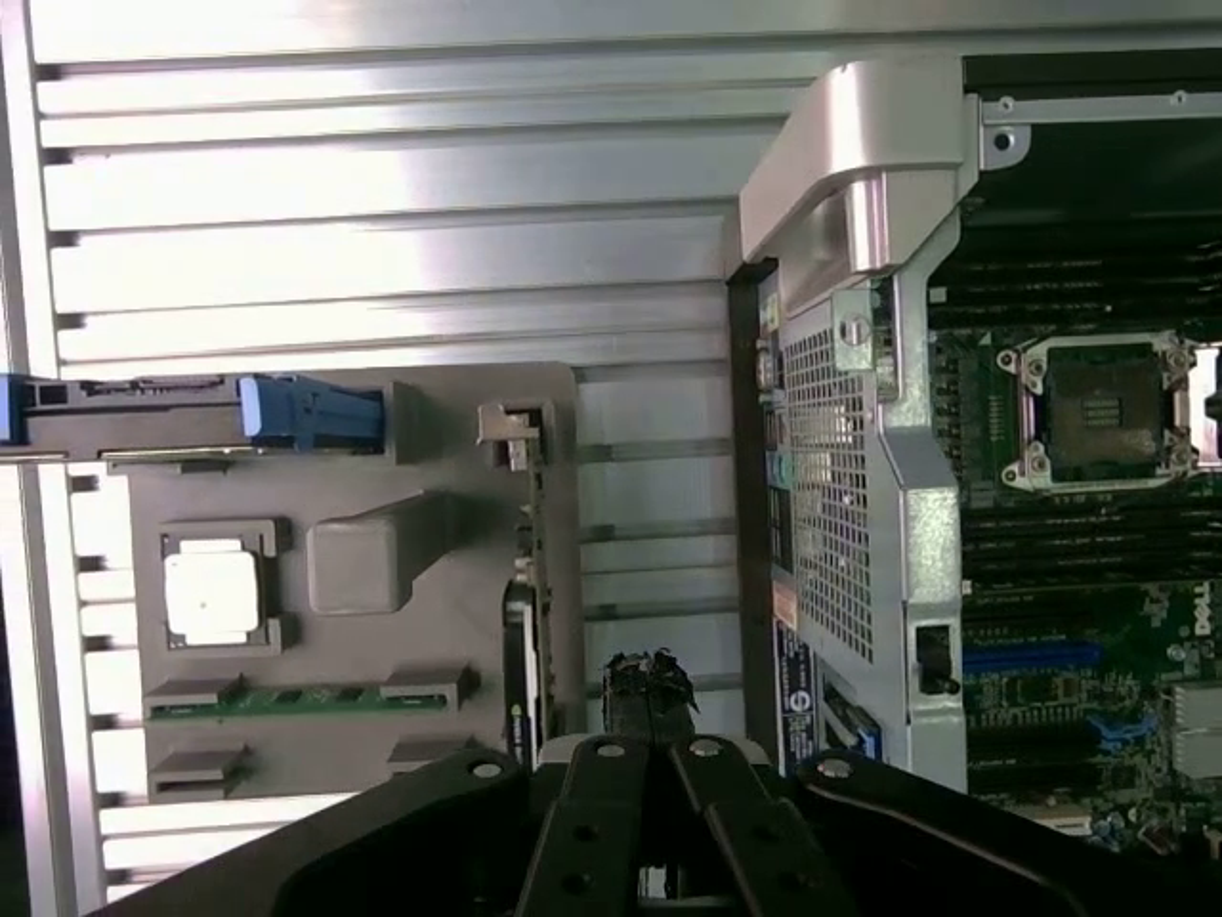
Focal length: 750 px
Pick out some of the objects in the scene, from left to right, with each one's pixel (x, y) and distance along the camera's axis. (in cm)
gray plastic block: [184, 692]; 34.5 cm
gray plastic block: [205, 774]; 34.4 cm
gray plastic block: [369, 562]; 22.8 cm
gray parts tray: [384, 577]; 22.8 cm
gray plastic block: [407, 755]; 35.6 cm
gray plastic block: [455, 682]; 35.0 cm

